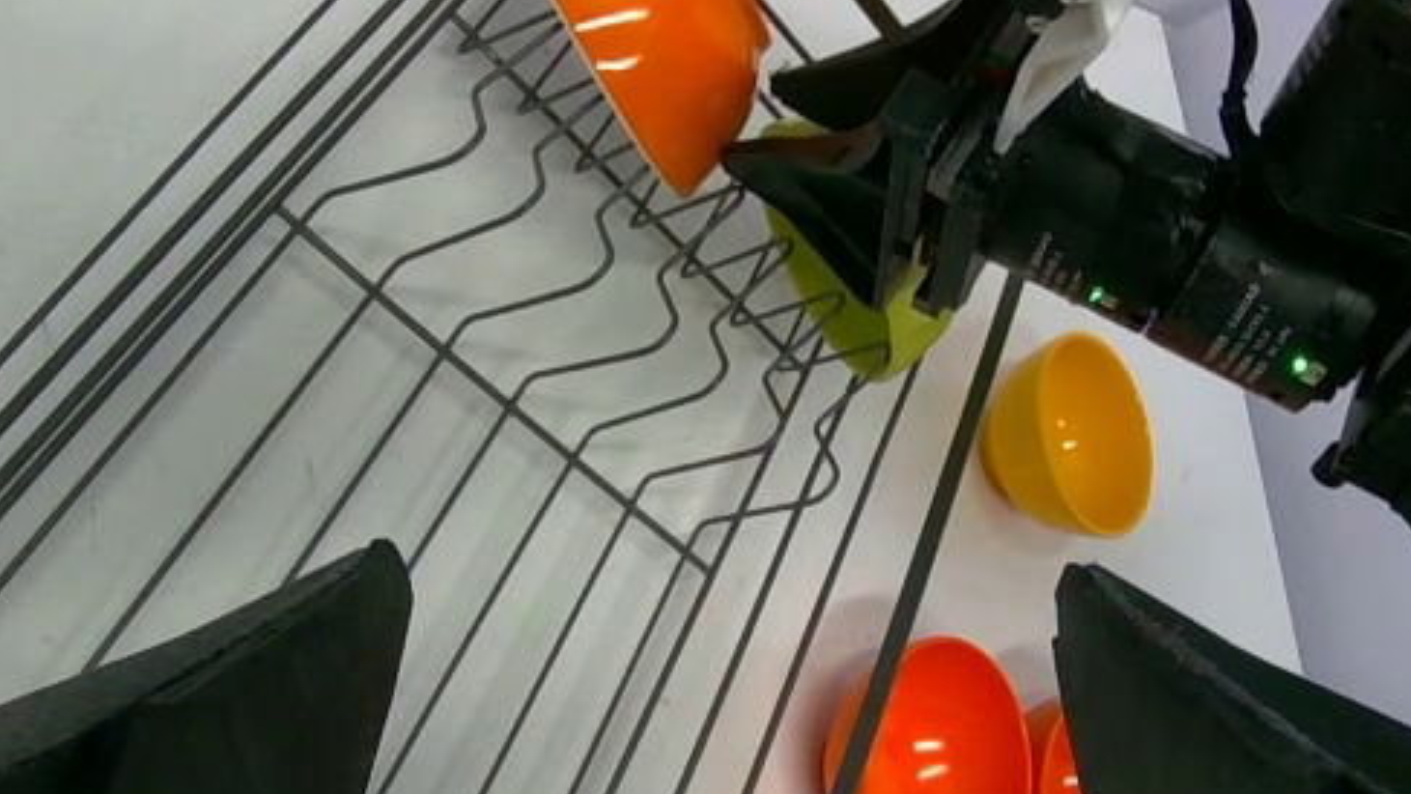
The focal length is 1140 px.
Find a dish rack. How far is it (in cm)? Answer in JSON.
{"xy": [433, 323], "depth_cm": 40.9}
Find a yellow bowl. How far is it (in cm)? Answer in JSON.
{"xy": [1056, 485], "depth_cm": 57.7}
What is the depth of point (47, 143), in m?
0.333
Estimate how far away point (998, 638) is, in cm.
60.3
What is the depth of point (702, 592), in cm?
46.8
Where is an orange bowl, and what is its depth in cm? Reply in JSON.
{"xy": [664, 18], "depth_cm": 35.7}
